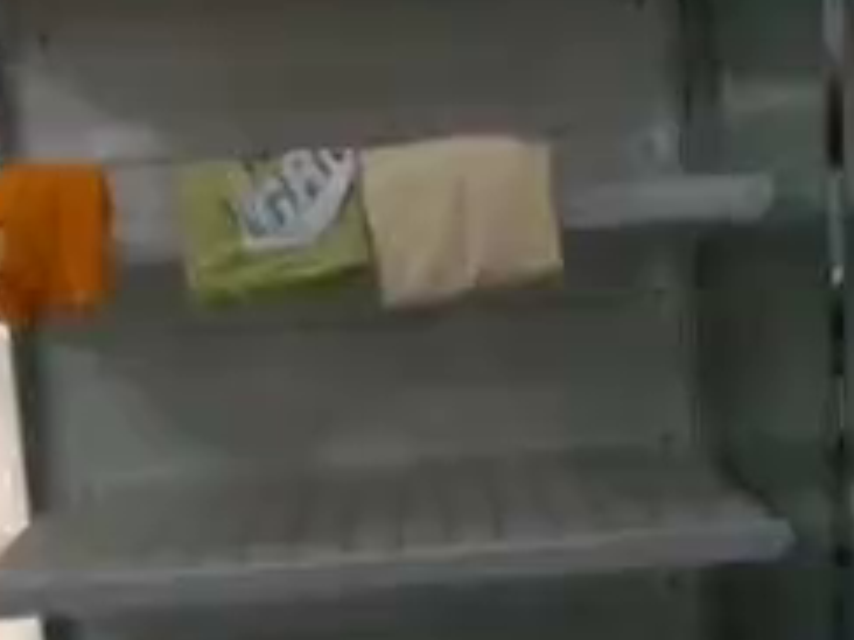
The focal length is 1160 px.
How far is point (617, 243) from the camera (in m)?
1.551
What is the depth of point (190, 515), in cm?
142.7
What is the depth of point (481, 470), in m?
1.528
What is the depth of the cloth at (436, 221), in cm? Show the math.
Actual size ≈ 18.4 cm
Edges: (373, 232), (552, 202)
Size in the image = √((552 − 373)² + (232 − 202)²) = 181 px
Depth = focal length × actual size / size in the image = 1160 × 18.4 / 181 = 117.9 cm
